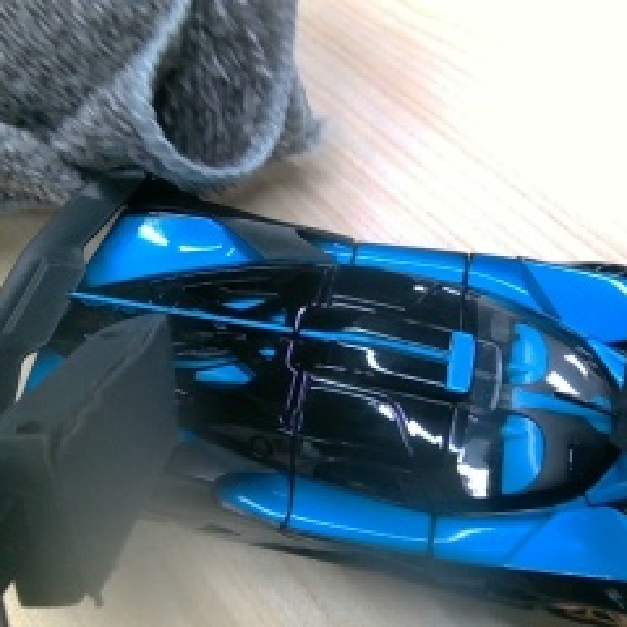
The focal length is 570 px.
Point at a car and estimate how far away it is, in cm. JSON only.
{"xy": [398, 372], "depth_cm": 9.7}
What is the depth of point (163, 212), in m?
0.12
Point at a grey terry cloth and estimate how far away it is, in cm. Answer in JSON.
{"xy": [61, 90], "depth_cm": 12.6}
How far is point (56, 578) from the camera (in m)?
0.06
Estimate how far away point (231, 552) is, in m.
0.11
